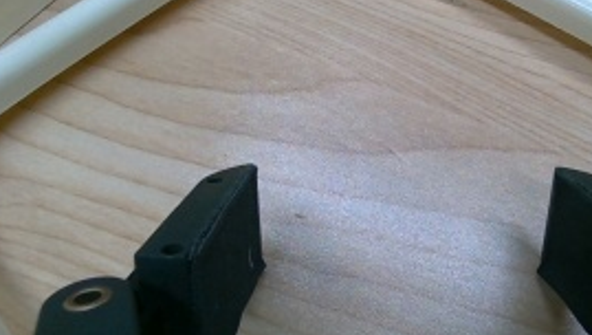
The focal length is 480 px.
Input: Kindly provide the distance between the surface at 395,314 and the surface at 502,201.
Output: approx 37 millimeters
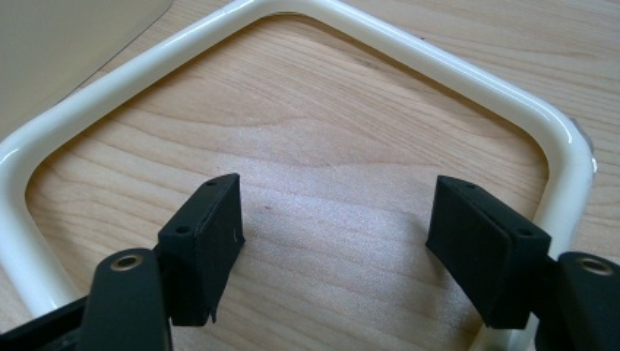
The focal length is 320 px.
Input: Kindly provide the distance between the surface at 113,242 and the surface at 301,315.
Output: approx 67 millimeters
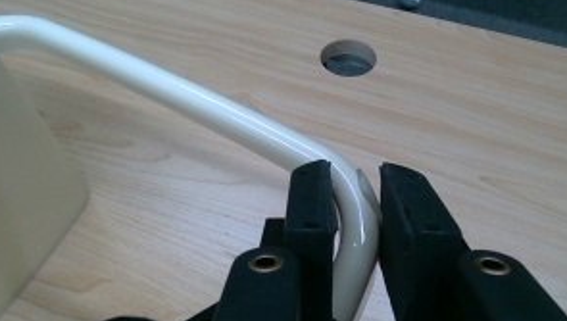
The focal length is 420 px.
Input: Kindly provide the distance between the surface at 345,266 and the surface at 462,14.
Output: approx 1537 millimeters
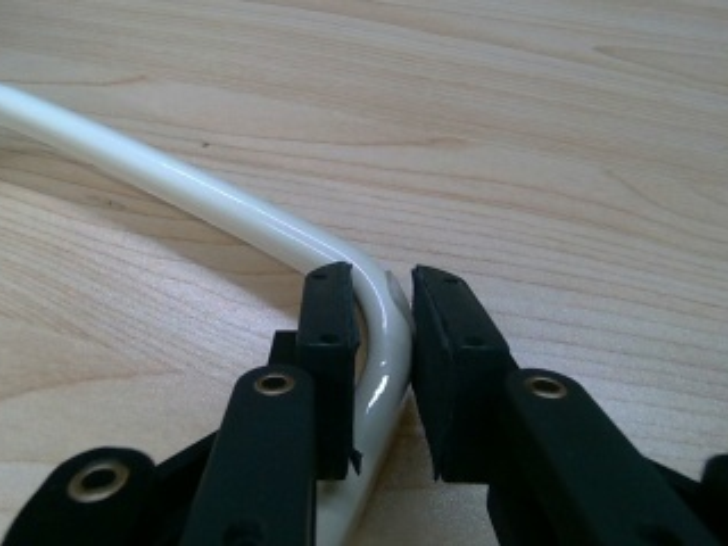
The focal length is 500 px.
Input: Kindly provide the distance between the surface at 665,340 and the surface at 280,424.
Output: approx 107 millimeters
